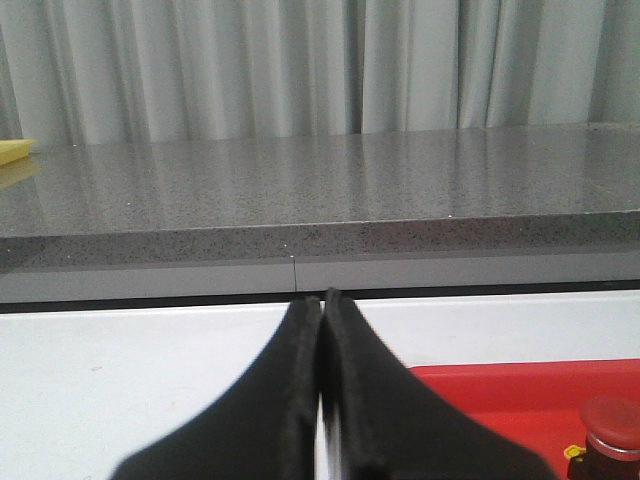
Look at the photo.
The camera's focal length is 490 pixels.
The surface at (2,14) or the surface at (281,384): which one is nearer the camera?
The surface at (281,384)
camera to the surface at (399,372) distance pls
About 3.3 inches
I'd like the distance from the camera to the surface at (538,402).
About 15.1 inches
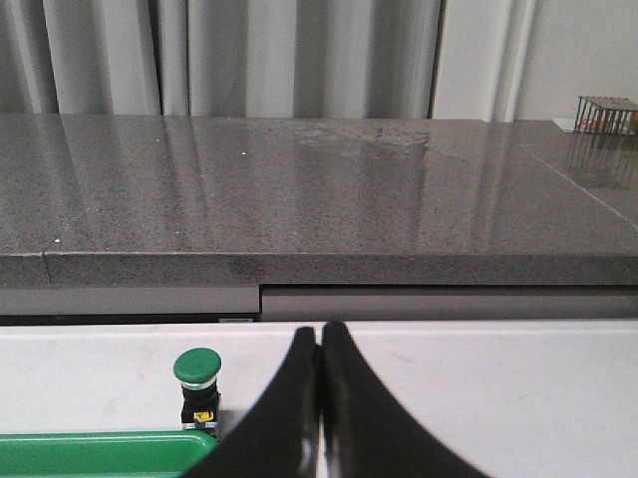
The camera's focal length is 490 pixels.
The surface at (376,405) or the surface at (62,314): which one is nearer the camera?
The surface at (376,405)
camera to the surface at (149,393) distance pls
About 18.7 inches
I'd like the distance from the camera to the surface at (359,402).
About 3.1 inches
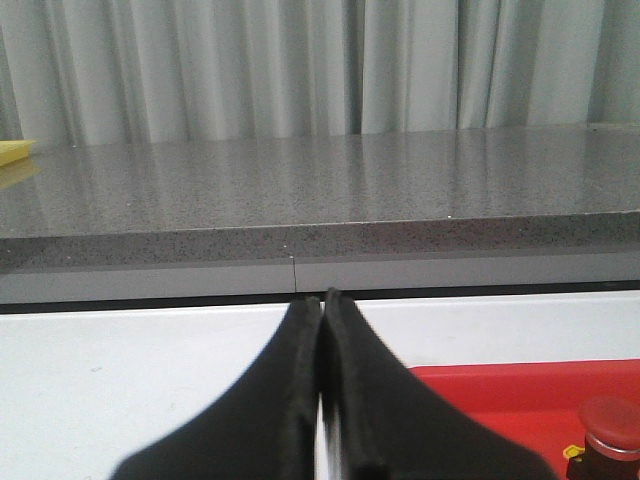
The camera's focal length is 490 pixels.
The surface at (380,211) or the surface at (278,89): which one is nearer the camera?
The surface at (380,211)
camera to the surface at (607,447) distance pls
About 10.2 inches
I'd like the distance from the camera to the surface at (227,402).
About 2.9 inches
